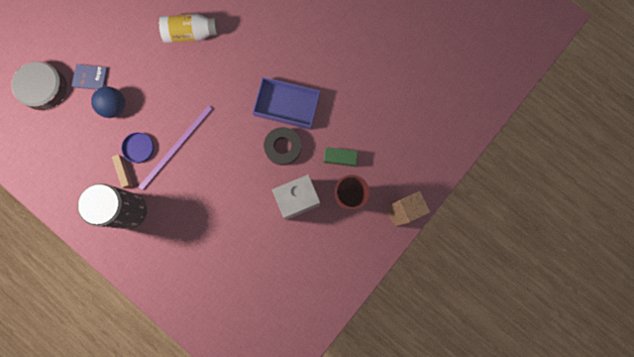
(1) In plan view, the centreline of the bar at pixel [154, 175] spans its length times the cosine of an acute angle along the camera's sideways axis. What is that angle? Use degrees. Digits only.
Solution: 52
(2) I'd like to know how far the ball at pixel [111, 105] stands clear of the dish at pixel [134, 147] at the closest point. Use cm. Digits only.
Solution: 3.7
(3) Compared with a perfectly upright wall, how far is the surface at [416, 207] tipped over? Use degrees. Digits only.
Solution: 90
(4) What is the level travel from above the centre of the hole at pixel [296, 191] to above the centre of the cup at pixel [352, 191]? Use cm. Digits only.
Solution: 9.2
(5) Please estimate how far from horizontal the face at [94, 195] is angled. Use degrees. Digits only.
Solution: 0
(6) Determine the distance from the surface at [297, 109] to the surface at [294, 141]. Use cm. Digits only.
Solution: 6.7
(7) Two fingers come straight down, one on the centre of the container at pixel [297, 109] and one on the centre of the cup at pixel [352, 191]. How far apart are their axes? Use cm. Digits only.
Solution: 20.6
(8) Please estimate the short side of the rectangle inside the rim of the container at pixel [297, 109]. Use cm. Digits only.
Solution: 6.5
